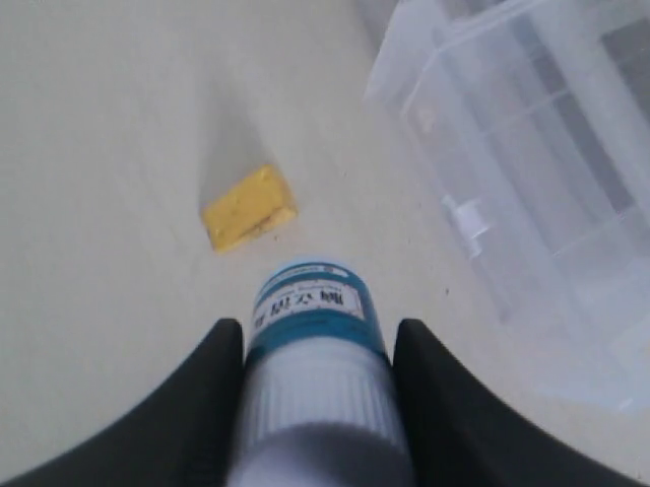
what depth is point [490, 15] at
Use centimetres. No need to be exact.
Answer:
Point [490, 15] sits about 21 cm away.
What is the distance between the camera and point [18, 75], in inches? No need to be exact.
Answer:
I'd estimate 16 in.
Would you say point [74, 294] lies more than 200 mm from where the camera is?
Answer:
yes
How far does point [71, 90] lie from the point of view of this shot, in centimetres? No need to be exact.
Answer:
That's 40 cm.
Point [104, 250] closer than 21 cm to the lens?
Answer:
no
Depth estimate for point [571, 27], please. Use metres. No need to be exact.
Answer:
That's 0.27 m.
